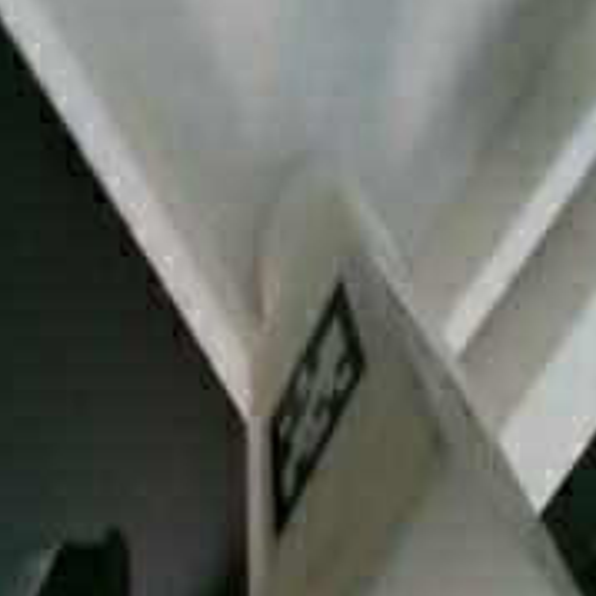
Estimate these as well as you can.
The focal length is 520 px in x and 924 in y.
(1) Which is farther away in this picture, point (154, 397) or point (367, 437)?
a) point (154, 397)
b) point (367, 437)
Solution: a) point (154, 397)
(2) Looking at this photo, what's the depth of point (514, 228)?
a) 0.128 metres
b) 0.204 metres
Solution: a) 0.128 metres
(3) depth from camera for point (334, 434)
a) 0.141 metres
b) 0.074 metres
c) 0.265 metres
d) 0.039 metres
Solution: b) 0.074 metres
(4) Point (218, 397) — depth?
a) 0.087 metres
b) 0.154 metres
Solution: b) 0.154 metres
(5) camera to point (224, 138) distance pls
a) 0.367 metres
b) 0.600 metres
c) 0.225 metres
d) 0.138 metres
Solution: d) 0.138 metres
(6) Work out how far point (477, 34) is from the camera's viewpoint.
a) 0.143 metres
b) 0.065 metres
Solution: a) 0.143 metres
